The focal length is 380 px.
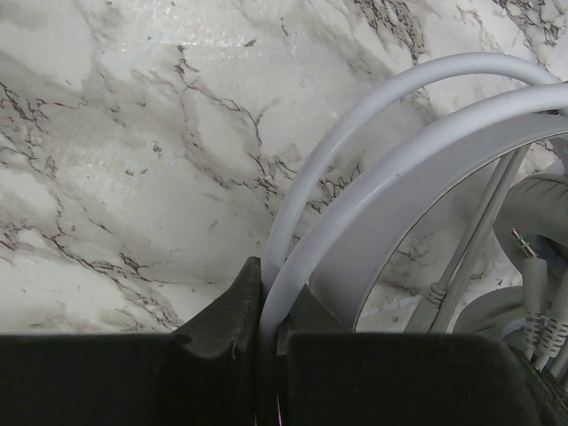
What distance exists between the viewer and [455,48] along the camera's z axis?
22.2cm

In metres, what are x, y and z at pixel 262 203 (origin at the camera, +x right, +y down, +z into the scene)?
(-0.013, -0.006, 0.231)

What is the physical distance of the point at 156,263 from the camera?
0.230 metres

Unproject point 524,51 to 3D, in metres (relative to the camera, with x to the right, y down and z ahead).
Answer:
(0.147, -0.099, 0.230)

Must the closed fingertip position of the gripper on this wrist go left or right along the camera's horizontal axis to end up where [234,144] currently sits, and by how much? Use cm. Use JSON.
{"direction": "left", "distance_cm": 2.4}

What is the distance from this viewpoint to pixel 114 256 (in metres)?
0.225

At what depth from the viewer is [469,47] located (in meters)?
0.224

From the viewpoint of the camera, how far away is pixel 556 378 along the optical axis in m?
0.136

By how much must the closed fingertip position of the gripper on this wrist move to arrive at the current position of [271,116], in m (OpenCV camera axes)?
(-0.004, -0.074, 0.067)

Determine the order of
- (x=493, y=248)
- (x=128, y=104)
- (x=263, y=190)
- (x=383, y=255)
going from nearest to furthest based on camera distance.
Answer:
(x=383, y=255) < (x=128, y=104) < (x=263, y=190) < (x=493, y=248)

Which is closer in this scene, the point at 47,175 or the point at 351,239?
the point at 351,239

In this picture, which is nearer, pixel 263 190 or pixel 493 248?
pixel 263 190

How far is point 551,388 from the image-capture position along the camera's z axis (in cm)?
12.8

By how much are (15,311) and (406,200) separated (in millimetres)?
231

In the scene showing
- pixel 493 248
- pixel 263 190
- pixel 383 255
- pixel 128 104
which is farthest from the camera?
pixel 493 248

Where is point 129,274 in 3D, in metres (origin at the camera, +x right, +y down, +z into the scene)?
(-0.092, 0.037, 0.229)

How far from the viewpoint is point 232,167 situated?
22.1cm

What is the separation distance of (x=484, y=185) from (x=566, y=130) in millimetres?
154

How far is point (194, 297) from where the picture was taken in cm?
24.1

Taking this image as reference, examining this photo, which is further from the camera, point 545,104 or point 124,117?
point 124,117

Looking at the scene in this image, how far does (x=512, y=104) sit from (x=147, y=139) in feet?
0.575

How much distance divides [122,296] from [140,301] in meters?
0.011

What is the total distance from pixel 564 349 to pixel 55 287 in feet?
0.821

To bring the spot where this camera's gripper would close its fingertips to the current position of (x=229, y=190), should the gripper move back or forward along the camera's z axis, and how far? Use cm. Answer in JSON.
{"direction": "forward", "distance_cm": 7.6}

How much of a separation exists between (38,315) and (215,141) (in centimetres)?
14.7

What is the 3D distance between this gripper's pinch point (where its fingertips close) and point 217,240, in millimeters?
92

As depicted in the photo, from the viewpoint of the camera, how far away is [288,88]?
0.700 feet
